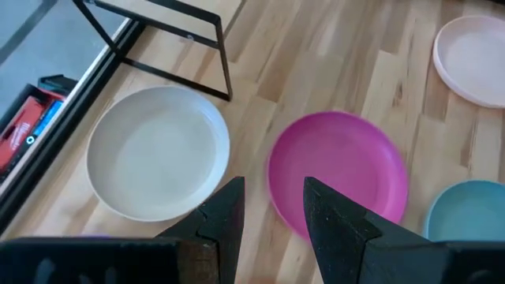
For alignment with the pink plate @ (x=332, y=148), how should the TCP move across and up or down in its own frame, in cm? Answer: right: 10.9; down: 8.4
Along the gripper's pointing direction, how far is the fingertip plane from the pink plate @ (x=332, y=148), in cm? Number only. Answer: 26.9
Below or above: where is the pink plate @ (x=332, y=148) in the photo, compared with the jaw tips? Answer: above
